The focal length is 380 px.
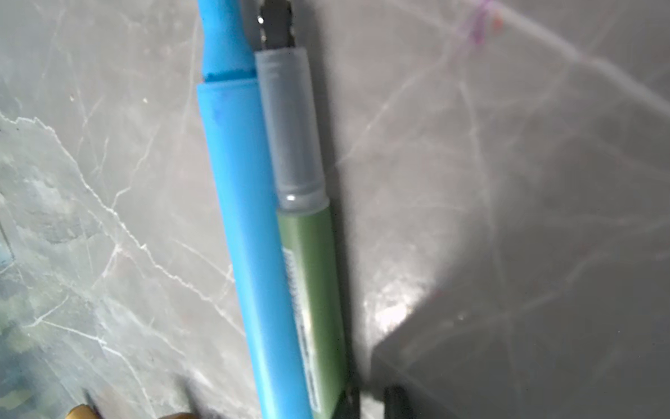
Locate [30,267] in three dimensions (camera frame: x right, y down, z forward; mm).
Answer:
(-175, 31, 240)

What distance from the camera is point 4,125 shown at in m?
0.190

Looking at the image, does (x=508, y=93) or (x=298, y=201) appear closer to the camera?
(x=508, y=93)

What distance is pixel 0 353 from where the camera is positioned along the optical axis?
1.225 feet

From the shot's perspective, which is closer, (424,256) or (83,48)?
(424,256)

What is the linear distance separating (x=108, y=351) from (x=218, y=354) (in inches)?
3.96

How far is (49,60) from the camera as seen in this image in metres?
0.145

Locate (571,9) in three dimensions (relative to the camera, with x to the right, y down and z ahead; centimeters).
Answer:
(3.4, -2.7, 5.0)

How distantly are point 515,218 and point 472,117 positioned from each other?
0.060 feet

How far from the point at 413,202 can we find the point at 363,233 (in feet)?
0.049

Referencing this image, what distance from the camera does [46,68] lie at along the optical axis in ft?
0.486

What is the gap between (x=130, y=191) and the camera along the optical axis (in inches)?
5.57

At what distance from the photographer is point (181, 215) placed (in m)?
0.127

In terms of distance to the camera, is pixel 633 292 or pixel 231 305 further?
pixel 231 305

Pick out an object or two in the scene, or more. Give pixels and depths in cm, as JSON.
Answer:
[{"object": "green pen", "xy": [310, 274], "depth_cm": 8.5}, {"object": "blue pen", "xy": [256, 245], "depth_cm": 8.7}]

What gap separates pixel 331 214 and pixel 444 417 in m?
0.052

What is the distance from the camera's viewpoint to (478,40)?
0.059m

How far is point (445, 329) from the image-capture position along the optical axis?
8.1 centimetres
